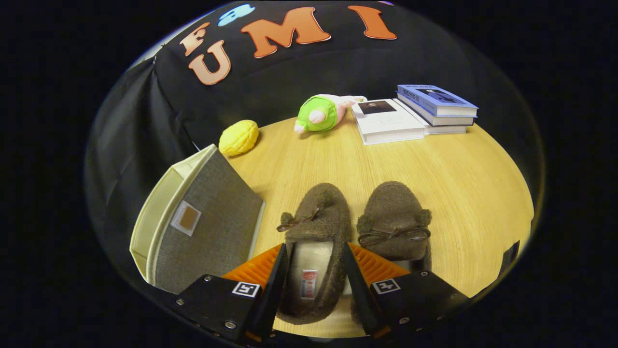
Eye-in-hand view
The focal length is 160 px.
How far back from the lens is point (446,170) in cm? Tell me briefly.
The depth is 23.1 cm.

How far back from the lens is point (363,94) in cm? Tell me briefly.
58.8 cm, roughly.

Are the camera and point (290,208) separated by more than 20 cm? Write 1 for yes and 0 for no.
1

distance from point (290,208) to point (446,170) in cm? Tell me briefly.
That's roughly 32.1 cm.

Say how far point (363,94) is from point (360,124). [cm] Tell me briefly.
Somewhere around 36.9 cm.

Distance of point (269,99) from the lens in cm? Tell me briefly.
Maybe 65.4 cm.

